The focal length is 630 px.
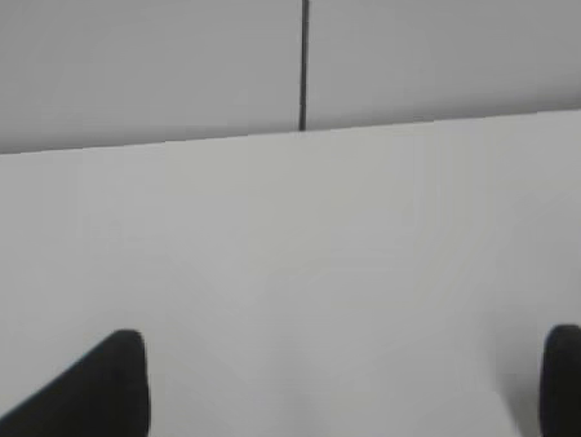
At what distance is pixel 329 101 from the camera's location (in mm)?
552

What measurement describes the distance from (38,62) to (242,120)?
0.163 metres

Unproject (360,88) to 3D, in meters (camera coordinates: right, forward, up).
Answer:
(0.061, 0.547, 0.113)

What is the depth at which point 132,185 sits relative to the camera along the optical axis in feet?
1.704

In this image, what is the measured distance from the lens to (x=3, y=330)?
0.417 m

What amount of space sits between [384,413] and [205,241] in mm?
183

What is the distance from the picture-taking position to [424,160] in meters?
0.519

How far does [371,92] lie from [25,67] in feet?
0.907

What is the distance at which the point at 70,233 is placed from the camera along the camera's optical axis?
48.1 cm

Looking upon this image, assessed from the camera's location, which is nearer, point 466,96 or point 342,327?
point 342,327

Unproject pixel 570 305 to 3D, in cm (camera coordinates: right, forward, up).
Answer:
(17.8, 40.0, -5.6)

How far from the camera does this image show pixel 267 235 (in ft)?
1.530

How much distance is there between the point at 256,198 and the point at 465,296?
0.179m

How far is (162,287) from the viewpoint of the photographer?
1.429 ft

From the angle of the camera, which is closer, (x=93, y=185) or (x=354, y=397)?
(x=354, y=397)

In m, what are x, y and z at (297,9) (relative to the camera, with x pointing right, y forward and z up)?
(0.005, 0.484, 0.161)

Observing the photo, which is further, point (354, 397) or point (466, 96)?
point (466, 96)

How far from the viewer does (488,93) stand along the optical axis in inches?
22.54

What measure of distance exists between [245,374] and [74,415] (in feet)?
0.980

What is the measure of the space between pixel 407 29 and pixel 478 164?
0.126m

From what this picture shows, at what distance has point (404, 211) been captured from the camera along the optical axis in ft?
1.562
